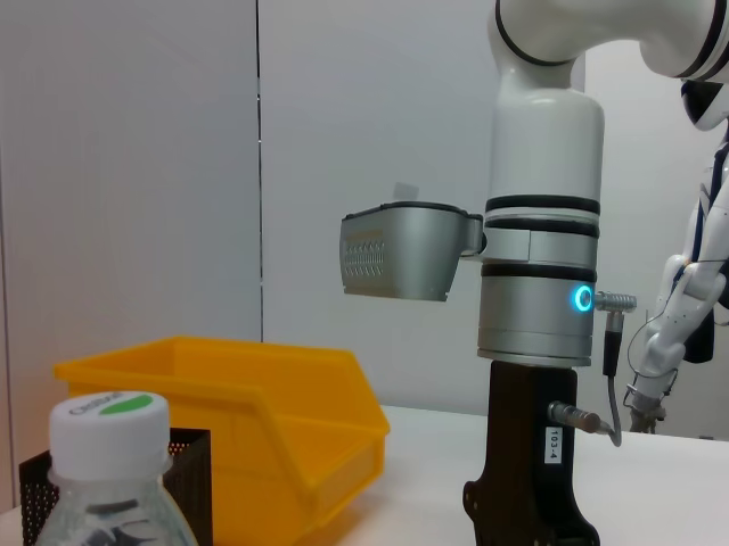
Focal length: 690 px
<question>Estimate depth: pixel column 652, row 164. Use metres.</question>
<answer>approximately 2.348 m</answer>
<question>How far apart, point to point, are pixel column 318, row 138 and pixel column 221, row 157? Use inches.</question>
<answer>approximately 5.2 in</answer>
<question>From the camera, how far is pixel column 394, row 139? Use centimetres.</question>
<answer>approximately 85.8 cm</answer>
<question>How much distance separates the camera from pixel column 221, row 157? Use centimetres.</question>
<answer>approximately 83.3 cm</answer>
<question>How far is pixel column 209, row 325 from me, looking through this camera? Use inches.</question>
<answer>approximately 31.9 in</answer>
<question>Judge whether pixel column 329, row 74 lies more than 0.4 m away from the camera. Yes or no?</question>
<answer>yes</answer>
